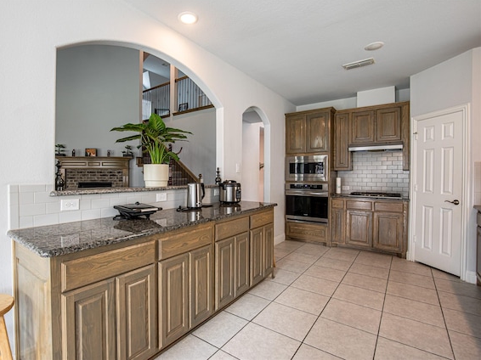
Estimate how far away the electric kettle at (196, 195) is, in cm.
263.5
